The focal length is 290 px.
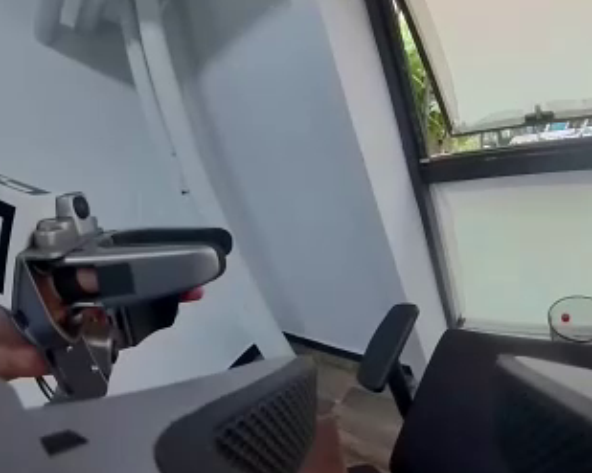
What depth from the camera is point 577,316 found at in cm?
71.2

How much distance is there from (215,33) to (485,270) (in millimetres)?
1484

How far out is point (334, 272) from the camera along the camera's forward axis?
1.182 m

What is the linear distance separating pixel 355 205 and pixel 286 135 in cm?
34.6

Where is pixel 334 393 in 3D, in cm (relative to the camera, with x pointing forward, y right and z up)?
(147.2, 16.2, -84.1)

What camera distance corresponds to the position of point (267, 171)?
116.4 centimetres

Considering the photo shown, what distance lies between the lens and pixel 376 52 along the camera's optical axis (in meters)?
0.856

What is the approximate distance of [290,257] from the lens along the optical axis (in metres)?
1.348

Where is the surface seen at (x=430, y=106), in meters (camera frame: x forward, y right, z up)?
(1.047, 0.528, 0.553)

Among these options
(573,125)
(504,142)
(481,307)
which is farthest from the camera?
(481,307)

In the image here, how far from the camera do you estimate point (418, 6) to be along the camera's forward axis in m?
0.839

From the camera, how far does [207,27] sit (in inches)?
41.28

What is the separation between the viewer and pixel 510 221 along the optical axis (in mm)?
882

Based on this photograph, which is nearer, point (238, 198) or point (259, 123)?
point (259, 123)

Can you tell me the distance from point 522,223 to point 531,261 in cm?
18.7

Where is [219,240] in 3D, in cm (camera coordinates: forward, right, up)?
(22.7, -5.7, -0.3)

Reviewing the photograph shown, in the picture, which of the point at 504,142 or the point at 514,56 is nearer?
the point at 514,56

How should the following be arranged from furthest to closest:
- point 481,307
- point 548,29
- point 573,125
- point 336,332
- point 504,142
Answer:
point 336,332
point 481,307
point 504,142
point 573,125
point 548,29

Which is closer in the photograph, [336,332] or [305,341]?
[336,332]

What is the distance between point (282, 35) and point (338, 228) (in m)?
0.665

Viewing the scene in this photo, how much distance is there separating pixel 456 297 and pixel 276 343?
1016 millimetres

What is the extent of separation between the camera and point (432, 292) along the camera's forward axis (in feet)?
3.688

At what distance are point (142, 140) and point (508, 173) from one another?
1.682 m
